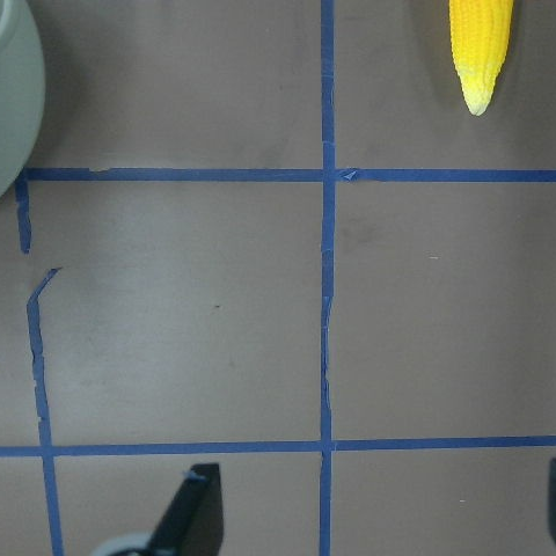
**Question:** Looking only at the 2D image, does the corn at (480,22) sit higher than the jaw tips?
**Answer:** Yes.

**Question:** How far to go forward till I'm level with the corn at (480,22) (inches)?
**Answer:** 9.8 in.

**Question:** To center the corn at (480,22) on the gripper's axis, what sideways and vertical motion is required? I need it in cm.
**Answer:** 8.6 cm right, then 21.4 cm up.

